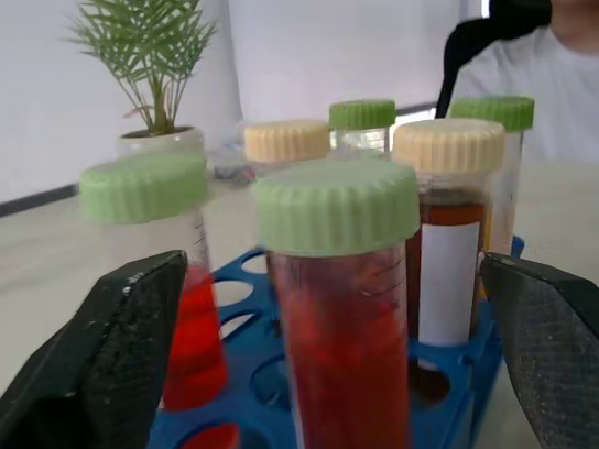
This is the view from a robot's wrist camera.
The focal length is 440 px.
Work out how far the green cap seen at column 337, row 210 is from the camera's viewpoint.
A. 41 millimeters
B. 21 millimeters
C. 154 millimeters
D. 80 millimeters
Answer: D
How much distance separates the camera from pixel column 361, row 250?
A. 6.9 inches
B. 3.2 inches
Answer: B
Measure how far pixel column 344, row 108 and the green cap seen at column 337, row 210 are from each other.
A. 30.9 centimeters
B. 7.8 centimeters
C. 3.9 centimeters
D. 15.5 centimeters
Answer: D
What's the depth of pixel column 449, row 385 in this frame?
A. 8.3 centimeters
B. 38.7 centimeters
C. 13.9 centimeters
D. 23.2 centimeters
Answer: C
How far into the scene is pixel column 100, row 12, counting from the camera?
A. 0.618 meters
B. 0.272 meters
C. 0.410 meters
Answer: C
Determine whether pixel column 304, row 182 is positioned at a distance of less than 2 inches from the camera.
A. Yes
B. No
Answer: B
